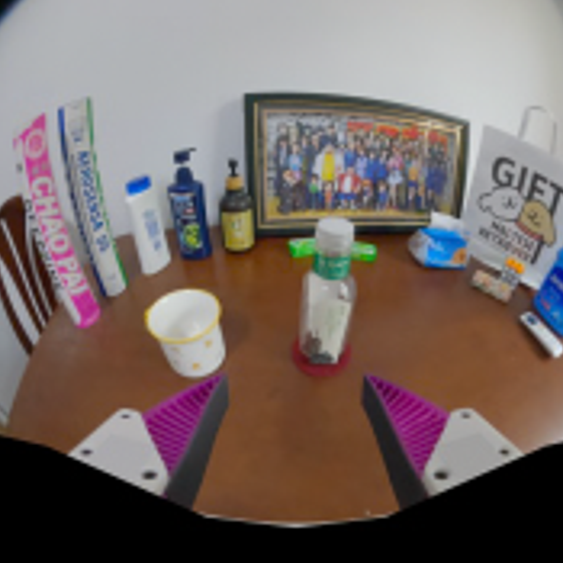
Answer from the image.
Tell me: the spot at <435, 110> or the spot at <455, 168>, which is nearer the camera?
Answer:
the spot at <435, 110>
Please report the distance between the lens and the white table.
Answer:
white table not found
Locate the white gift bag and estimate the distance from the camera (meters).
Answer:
<526, 204>, 0.444 metres
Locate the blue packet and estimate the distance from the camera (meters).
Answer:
<442, 249>, 0.558 metres
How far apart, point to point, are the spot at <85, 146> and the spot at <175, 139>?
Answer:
~0.296 metres
